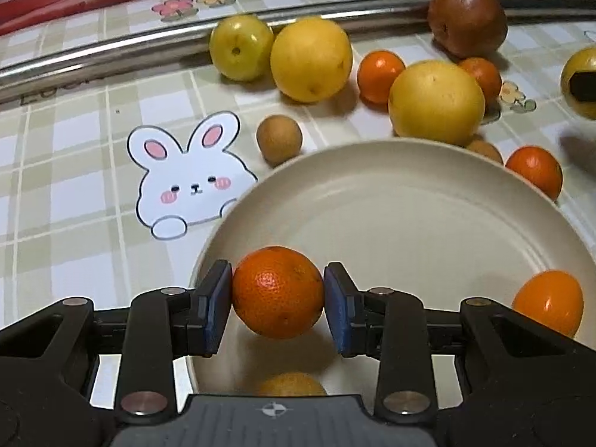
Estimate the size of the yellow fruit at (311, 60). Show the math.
Physical span ~ 5.5 cm
Endpoints: (303, 18), (319, 100)
Span in pixels = sqrt((319 - 303)**2 + (100 - 18)**2) = 84 px
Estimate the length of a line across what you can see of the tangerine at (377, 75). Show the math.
Physical span ~ 3.7 cm
Endpoints: (365, 100), (389, 51)
Span in pixels = sqrt((389 - 365)**2 + (100 - 51)**2) = 55 px
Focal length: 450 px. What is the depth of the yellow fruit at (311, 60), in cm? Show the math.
Distance = focal length * physical span / span in pixels = 450 * 5.5 / 84 = 29.5 cm
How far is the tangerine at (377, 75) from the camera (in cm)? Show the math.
Distance = focal length * physical span / span in pixels = 450 * 3.7 / 55 = 30.3 cm
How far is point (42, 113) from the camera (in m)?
0.303
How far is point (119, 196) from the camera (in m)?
0.248
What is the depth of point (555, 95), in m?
0.310
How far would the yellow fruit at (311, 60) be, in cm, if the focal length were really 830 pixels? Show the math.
Distance = focal length * physical span / span in pixels = 830 * 5.5 / 84 = 54.3 cm
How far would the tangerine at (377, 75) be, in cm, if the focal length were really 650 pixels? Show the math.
Distance = focal length * physical span / span in pixels = 650 * 3.7 / 55 = 43.7 cm
